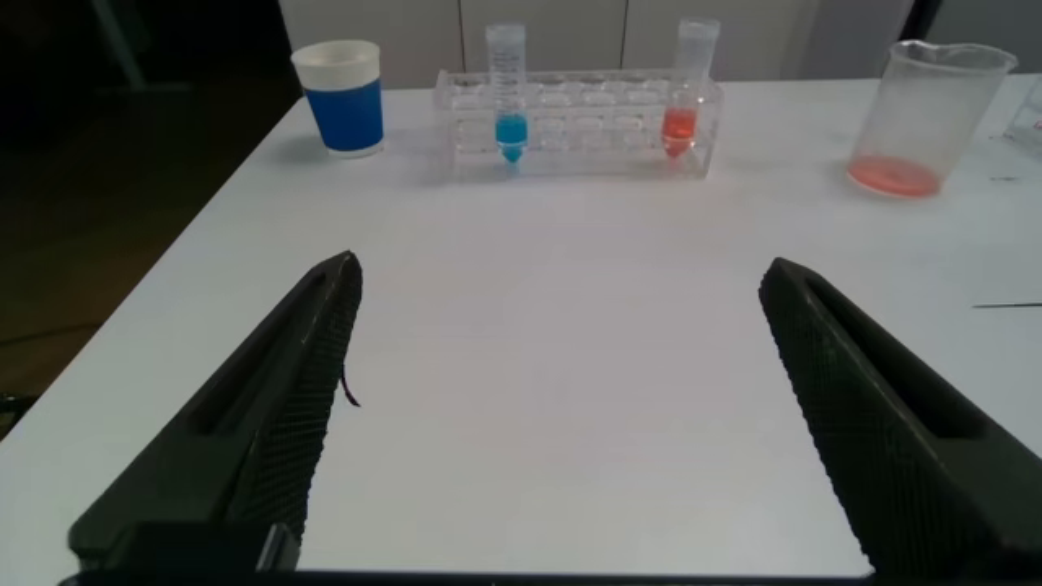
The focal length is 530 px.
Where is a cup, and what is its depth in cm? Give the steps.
Position in the image: (349, 131)
Edges: (334, 41), (341, 156)
Size in pixels = √((341 − 334)² + (156 − 41)²) = 115 px
True size ≈ 10.9 cm
Depth = focal length × true size / size in pixels = 530 × 10.9 / 115 = 50.2 cm
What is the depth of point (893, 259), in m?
0.370
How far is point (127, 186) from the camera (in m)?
2.107
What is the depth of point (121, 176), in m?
2.166
